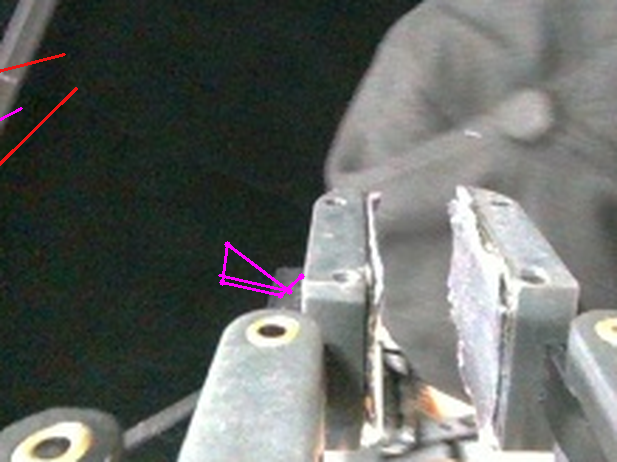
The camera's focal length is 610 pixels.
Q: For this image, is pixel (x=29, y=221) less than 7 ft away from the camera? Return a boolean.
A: true
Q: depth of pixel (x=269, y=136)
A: about 4.0 ft
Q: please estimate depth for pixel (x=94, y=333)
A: about 4.2 ft
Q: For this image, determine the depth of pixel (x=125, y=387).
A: about 4.4 ft
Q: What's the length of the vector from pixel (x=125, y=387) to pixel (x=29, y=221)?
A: about 1.4 ft
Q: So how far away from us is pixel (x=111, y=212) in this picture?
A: about 3.9 ft
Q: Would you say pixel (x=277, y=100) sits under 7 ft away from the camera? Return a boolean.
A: true
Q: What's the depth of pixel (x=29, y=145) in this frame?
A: about 3.6 ft
